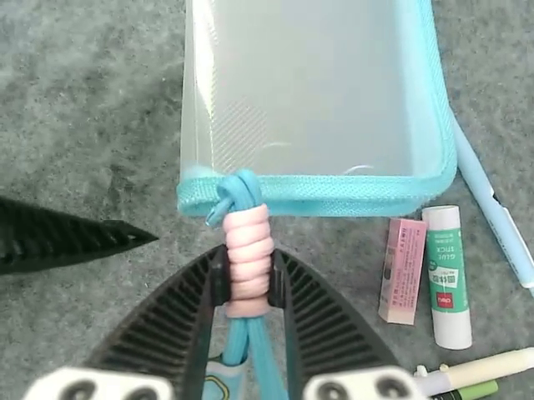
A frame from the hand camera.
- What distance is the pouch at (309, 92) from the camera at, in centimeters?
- 21.7 centimeters
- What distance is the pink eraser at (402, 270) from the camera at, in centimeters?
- 21.1 centimeters
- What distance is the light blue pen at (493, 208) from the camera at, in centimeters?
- 22.3 centimeters
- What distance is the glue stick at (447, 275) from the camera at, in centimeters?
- 21.3 centimeters
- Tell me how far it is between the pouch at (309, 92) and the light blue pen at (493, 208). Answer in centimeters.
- 12.8 centimeters
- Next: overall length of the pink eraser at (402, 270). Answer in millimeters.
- 58 millimeters
